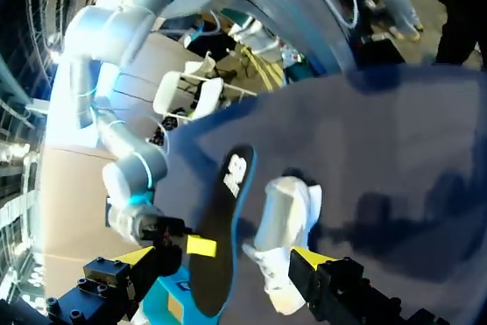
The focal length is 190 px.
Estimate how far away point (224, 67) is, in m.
2.154
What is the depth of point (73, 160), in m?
1.611
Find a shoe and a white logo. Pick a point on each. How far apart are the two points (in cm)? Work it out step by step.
Shoe: pixel (292, 204), depth ≈ 32.7 cm
White logo: pixel (238, 166), depth ≈ 25.6 cm
Offset in the image plane ≈ 12.5 cm
Depth offset = 32.7 - 25.6 = 7.1 cm
Straight-line distance = sqrt(offset in the image plane^2 + depth offset^2) = sqrt(12.5^2 + 7.1^2) = 14.4 cm
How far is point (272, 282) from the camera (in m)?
0.290
